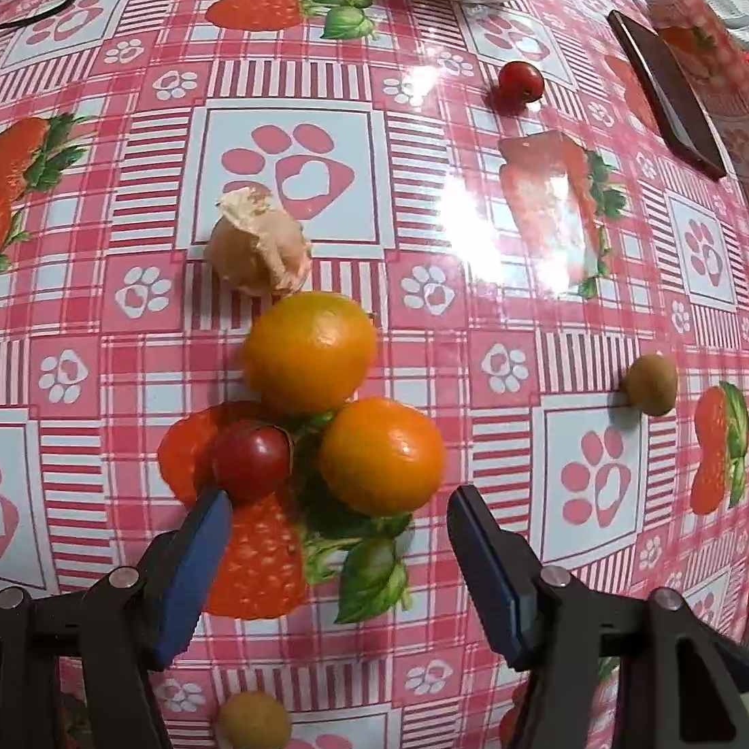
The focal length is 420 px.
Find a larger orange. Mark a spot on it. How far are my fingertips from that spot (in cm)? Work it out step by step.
Where the fingertips would meet: pixel (337, 496), depth ≈ 13.1 cm
Larger orange: pixel (308, 352), depth ≈ 10.5 cm
Ahead = object depth - fingertip depth = 10.5 - 13.1 = -2.6 cm
Right of the fingertips ≈ -0.7 cm
Down from the fingertips ≈ -4.4 cm
Total distance = √(ahead² + right² + down²) = √((-2.6)² + (-0.7)² + (-4.4)²) = 5.2 cm
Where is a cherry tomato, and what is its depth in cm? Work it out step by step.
Location: (252, 456)
Edges: (231, 428), (273, 491)
Size in pixels = √((273 - 231)² + (491 - 428)²) = 76 px
Real size ≈ 2.2 cm
Distance from the camera = focal length × real size / size in pixels = 420 × 2.2 / 76 = 12.2 cm
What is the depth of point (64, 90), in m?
0.121
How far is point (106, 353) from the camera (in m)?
0.123
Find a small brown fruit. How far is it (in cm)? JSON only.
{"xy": [652, 376], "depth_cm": 13.7}
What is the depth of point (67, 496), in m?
0.117
